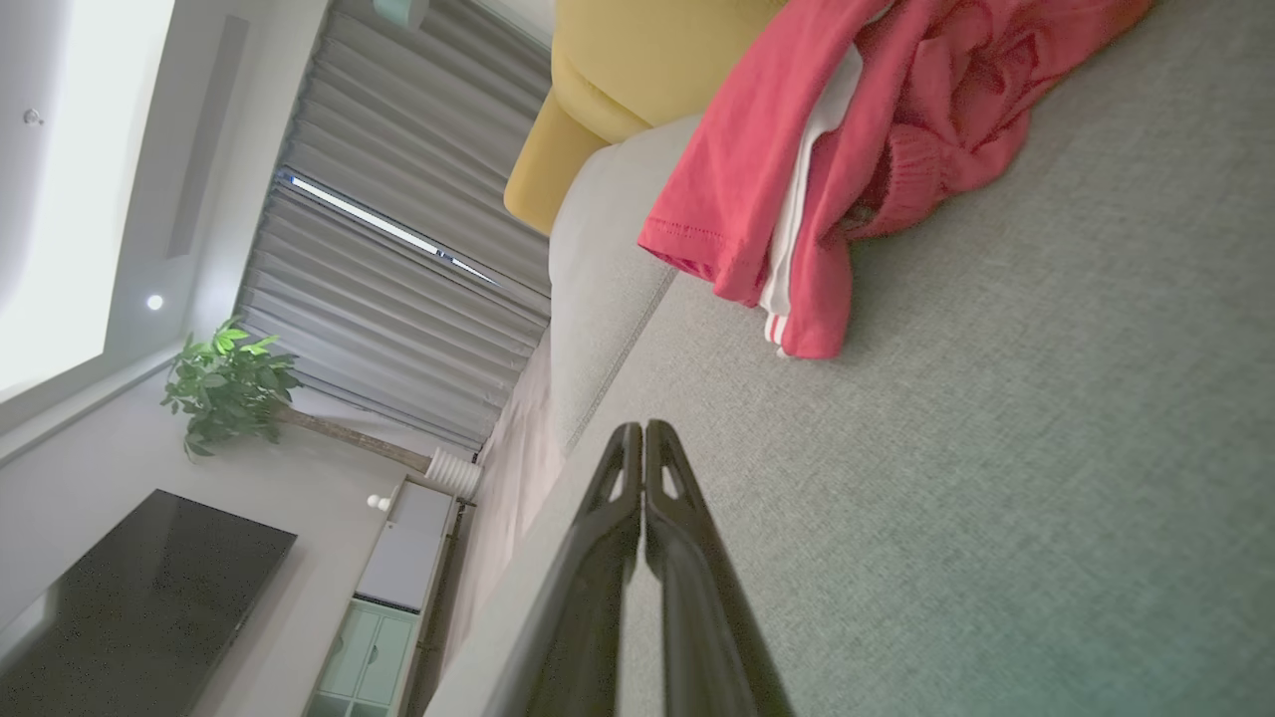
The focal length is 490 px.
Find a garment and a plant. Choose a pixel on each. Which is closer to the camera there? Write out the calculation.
Garment: at (857, 130), depth ≈ 16.7 cm
Plant: at (229, 384), depth ≈ 282.4 cm
Compare the depths: 16.7 < 282.4
Answer: garment
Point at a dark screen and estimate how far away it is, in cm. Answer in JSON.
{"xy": [129, 598], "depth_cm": 194.7}
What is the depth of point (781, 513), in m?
0.189
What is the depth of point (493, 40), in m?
3.043
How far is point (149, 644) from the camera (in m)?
1.853
